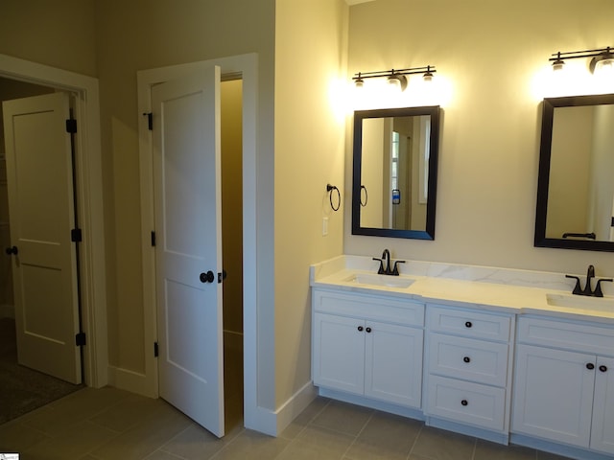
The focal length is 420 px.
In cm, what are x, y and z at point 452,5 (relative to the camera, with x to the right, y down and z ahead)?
(96, -149, 281)

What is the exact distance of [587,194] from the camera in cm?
254

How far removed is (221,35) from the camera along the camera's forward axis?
2422mm

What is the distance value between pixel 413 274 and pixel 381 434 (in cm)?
109

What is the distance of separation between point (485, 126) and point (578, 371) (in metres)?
1.54

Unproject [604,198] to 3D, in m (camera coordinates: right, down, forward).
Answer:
(1.76, -0.18, 2.51)

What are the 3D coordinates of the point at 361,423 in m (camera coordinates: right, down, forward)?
(0.34, 1.20, 2.63)

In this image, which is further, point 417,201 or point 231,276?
point 231,276

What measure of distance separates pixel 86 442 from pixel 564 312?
8.74ft

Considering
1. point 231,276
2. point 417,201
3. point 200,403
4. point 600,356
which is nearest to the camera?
point 600,356

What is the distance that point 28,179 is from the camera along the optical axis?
314cm

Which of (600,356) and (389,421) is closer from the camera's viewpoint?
(600,356)

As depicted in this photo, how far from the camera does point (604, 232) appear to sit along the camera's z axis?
8.27 ft

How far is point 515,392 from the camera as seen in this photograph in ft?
7.63

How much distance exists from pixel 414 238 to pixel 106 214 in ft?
7.07

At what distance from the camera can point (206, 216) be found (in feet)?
7.68

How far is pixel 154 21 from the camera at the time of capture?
8.70 ft

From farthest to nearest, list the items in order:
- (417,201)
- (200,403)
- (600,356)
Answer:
(417,201) → (200,403) → (600,356)

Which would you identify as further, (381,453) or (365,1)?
(365,1)

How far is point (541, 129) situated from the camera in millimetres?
2619

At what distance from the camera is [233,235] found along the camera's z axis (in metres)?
3.75

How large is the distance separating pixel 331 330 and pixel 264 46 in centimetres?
177

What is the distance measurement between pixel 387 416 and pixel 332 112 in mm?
2050
